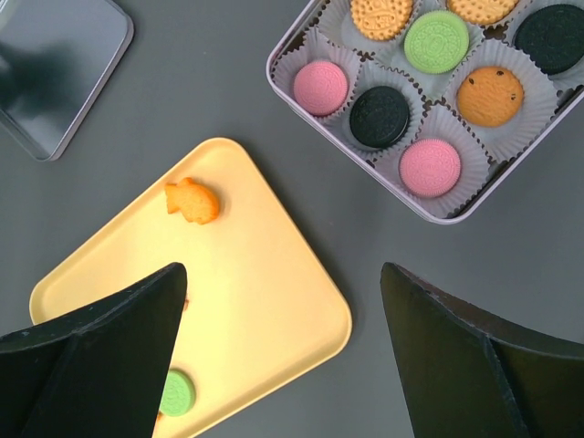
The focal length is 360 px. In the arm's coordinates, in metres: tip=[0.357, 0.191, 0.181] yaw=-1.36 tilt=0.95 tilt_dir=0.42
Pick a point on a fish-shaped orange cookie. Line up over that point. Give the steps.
Fish-shaped orange cookie: pixel (191, 200)
Spot straight below the gripper: (339, 254)
Offset right in the image ≈ -0.132 m
Offset up in the image ≈ 0.048 m
Image right, in the arm's axes = (cos(yaw), sin(yaw)) = (cos(-1.36), sin(-1.36)) = (0.209, -0.978)
Image up, in the arm's axes = (-sin(yaw), cos(yaw)) = (0.978, 0.209)
Move = offset right × image right + offset up × image up = -0.132 × (0.209, -0.978) + 0.048 × (0.978, 0.209) = (0.019, 0.139) m
Goal = tip + move = (0.357, 0.191) + (0.019, 0.139) = (0.376, 0.330) m
Distance to move = √(0.019² + 0.139²) = 0.140 m
Lined up already (within 0.02 m)? 0.140 ≥ 0.02, so no
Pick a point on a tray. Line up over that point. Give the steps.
Tray: pixel (264, 310)
Spot straight below the gripper: (339, 254)
Offset right in the image ≈ -0.068 m
Offset up in the image ≈ -0.052 m
Image right, in the arm's axes = (cos(yaw), sin(yaw)) = (cos(-1.36), sin(-1.36)) = (0.209, -0.978)
Image up, in the arm's axes = (-sin(yaw), cos(yaw)) = (0.978, 0.209)
Move = offset right × image right + offset up × image up = -0.068 × (0.209, -0.978) + (-0.052) × (0.978, 0.209) = (-0.065, 0.056) m
Goal = tip + move = (0.357, 0.191) + (-0.065, 0.056) = (0.292, 0.247) m
Distance to move = √((-0.065)² + 0.056²) = 0.086 m
Lined up already (within 0.02 m)? 0.086 ≥ 0.02, so no
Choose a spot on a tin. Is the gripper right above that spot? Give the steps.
Tin: pixel (278, 76)
Spot straight below the gripper: (339, 254)
Offset right in the image ≈ -0.040 m
Offset up in the image ≈ 0.138 m
Image right, in the arm's axes = (cos(yaw), sin(yaw)) = (cos(-1.36), sin(-1.36)) = (0.209, -0.978)
Image up, in the arm's axes = (-sin(yaw), cos(yaw)) = (0.978, 0.209)
Move = offset right × image right + offset up × image up = -0.040 × (0.209, -0.978) + 0.138 × (0.978, 0.209) = (0.127, 0.068) m
Goal = tip + move = (0.357, 0.191) + (0.127, 0.068) = (0.484, 0.259) m
Distance to move = √(0.127² + 0.068²) = 0.144 m
Lined up (within 0.02 m)? 0.144 ≥ 0.02, so no
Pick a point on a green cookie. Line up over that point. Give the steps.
Green cookie: pixel (174, 392)
Spot straight below the gripper: (339, 254)
Offset right in the image ≈ -0.158 m
Offset up in the image ≈ -0.136 m
Image right, in the arm's axes = (cos(yaw), sin(yaw)) = (cos(-1.36), sin(-1.36)) = (0.209, -0.978)
Image up, in the arm's axes = (-sin(yaw), cos(yaw)) = (0.978, 0.209)
Move = offset right × image right + offset up × image up = -0.158 × (0.209, -0.978) + (-0.136) × (0.978, 0.209) = (-0.166, 0.126) m
Goal = tip + move = (0.357, 0.191) + (-0.166, 0.126) = (0.191, 0.317) m
Distance to move = √((-0.166)² + 0.126²) = 0.208 m
Lined up already (within 0.02 m)? 0.208 ≥ 0.02, so no
